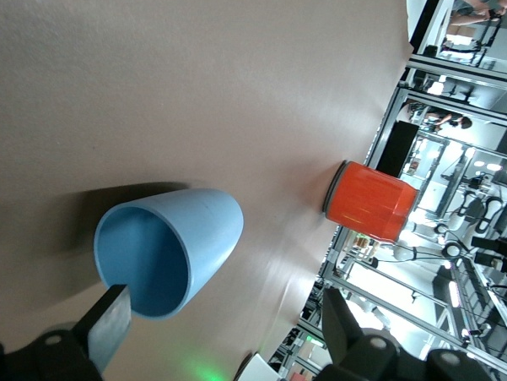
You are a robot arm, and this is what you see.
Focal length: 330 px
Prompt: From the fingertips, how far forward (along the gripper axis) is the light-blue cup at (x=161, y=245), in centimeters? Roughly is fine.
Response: Roughly 10 cm

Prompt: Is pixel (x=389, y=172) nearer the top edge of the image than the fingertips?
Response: Yes

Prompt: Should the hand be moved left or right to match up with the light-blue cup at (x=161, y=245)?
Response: Left

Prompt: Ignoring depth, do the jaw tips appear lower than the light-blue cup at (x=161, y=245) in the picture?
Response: Yes

